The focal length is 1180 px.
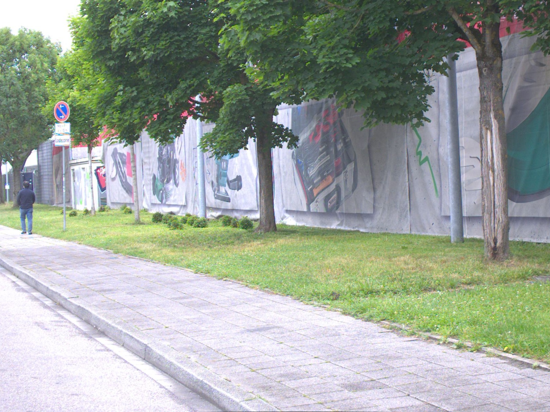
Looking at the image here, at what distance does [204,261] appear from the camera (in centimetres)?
1952

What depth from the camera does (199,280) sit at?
17.1 metres

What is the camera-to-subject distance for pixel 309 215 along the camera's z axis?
29.2 meters

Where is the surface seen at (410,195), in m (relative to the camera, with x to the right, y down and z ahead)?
(2.67, -0.21, 23.10)

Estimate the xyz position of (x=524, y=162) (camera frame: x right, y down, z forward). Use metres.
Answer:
(4.00, -0.70, 18.83)

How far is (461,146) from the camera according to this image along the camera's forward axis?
19250mm

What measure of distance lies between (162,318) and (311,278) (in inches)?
117

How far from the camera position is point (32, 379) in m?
9.67

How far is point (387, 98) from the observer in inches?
615

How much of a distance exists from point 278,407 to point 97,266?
13.6m

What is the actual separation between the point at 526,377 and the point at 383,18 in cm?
771

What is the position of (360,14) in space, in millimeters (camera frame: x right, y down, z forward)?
(1112, -2480, 15339)

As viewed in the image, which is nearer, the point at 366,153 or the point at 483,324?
the point at 483,324

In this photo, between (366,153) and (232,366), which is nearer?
(232,366)

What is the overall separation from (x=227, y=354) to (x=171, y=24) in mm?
12699

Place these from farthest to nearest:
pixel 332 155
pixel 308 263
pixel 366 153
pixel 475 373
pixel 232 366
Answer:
pixel 332 155
pixel 366 153
pixel 308 263
pixel 232 366
pixel 475 373

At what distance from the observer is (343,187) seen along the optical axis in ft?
87.6

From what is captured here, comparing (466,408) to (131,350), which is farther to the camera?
(131,350)

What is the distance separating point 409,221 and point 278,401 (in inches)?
606

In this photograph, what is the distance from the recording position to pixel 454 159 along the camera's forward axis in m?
21.3

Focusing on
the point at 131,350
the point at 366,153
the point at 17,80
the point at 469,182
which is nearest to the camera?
the point at 131,350

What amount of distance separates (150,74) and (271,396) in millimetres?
15189

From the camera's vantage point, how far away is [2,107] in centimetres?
6337
